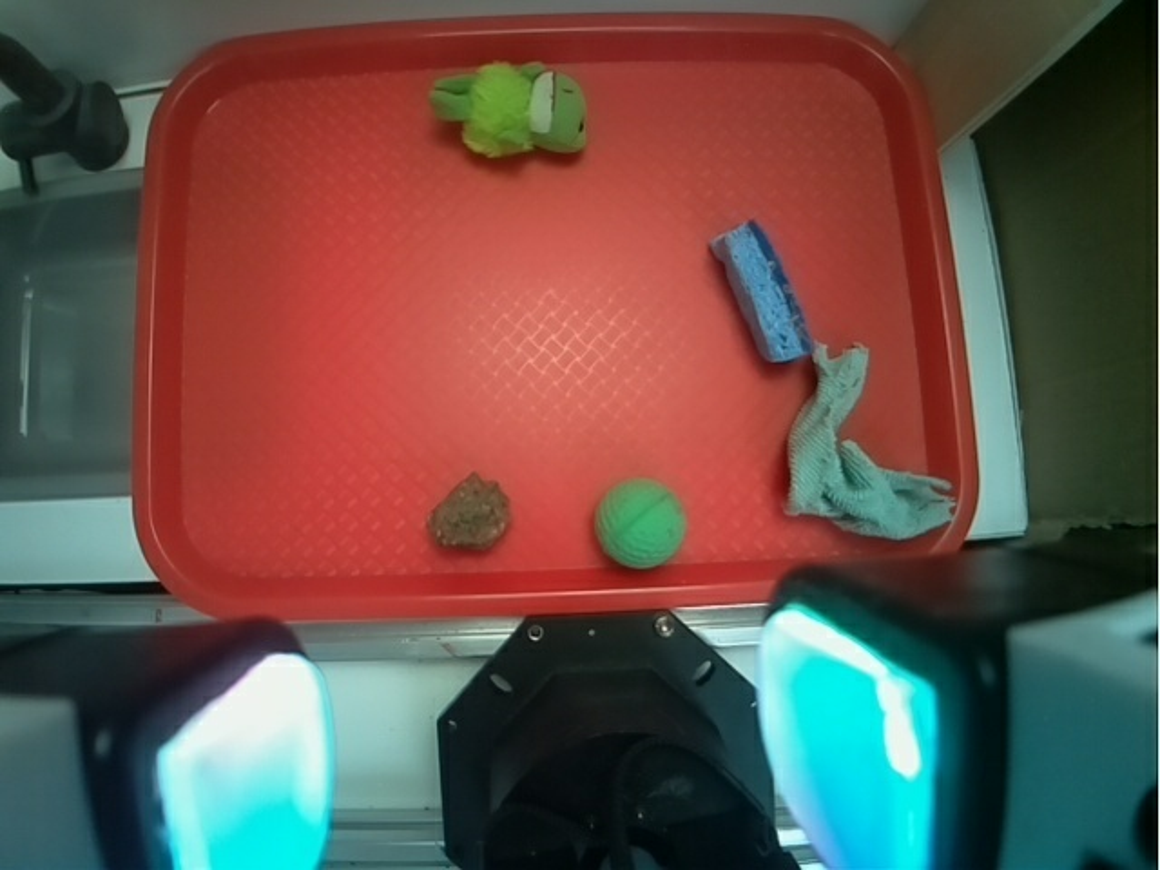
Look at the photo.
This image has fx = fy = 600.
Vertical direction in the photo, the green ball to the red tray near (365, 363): up.
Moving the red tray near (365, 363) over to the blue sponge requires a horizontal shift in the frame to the right.
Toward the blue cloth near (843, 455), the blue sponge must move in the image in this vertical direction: down.
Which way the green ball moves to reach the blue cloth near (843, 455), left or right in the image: right.
